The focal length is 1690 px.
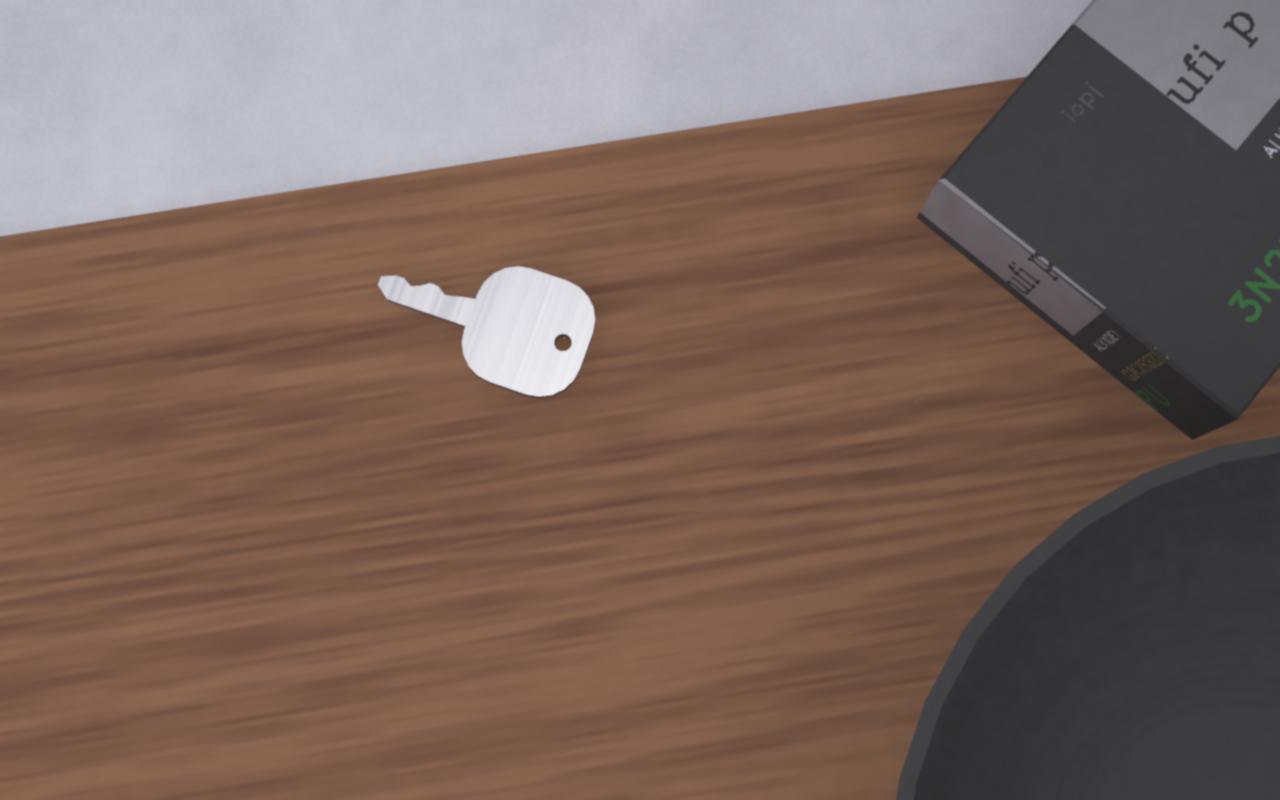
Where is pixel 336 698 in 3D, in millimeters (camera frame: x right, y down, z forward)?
(-64, 63, 356)

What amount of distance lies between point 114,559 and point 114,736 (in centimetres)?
3.7

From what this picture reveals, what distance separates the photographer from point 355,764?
0.35m

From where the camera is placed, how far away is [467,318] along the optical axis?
367mm

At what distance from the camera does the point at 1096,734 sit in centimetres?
34.9

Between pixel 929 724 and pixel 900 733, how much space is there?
0.06 m

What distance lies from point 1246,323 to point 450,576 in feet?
0.57

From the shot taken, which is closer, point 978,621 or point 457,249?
point 978,621

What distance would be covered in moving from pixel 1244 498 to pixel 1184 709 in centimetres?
5.4

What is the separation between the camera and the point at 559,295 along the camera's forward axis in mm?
367

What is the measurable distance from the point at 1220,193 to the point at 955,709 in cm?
12.0

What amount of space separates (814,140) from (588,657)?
0.409 ft

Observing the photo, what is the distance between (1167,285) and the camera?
341 mm

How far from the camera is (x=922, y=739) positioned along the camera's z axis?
0.29 meters

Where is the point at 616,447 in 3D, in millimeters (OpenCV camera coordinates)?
(-5, 10, 365)

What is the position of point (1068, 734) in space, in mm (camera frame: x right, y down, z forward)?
(88, 69, 348)

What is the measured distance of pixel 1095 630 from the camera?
0.34 meters

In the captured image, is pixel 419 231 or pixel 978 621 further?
pixel 419 231

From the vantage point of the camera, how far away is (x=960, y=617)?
35.9 centimetres

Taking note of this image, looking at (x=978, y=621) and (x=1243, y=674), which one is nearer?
(x=978, y=621)

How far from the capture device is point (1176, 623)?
0.35 metres
